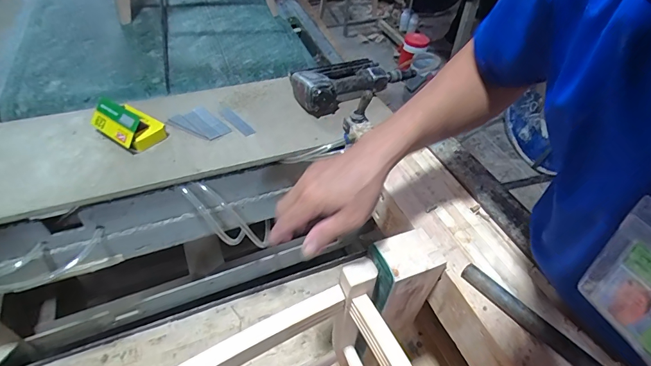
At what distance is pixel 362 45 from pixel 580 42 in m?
2.605

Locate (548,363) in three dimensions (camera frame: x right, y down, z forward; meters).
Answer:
(0.254, 0.205, 0.424)

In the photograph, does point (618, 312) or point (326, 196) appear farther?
point (326, 196)

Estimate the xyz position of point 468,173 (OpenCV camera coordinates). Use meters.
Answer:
(0.246, -0.017, 0.638)

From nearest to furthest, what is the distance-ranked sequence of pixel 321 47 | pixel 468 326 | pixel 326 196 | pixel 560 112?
pixel 560 112 < pixel 326 196 < pixel 468 326 < pixel 321 47

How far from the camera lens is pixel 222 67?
104.8cm

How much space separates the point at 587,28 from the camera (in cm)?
25.3

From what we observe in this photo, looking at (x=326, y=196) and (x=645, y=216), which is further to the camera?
(x=326, y=196)

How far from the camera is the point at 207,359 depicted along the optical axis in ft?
1.403

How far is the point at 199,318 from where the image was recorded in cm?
87.0

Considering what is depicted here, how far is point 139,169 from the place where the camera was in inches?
23.99

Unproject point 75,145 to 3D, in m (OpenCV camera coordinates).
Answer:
(-0.434, -0.065, 0.645)

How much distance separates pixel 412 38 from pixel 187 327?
1856 millimetres

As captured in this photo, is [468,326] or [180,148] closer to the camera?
[468,326]

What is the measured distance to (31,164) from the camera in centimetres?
60.7

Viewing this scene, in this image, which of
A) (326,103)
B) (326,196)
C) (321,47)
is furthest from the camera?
(321,47)

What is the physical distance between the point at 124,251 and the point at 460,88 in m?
0.623

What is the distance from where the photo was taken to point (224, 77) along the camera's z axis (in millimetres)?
1034

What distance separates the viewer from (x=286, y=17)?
4.355 ft

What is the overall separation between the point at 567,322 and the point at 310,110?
54.2cm

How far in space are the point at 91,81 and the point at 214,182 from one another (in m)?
0.545

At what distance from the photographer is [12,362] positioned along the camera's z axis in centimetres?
74.7

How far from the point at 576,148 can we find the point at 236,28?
46.70 inches
